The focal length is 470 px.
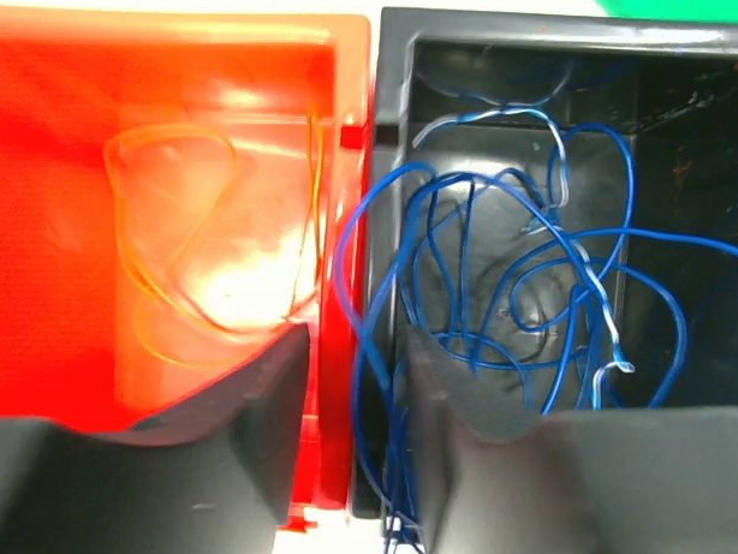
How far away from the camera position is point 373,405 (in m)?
0.140

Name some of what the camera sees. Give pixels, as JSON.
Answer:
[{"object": "red bin", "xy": [59, 167]}, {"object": "red cable", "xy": [190, 237]}]

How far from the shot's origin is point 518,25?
0.415 ft

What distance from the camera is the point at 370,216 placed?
0.141 m

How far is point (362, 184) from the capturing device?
0.143 metres

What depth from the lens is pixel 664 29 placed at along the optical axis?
12.3cm

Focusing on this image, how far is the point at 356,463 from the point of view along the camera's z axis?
143 mm
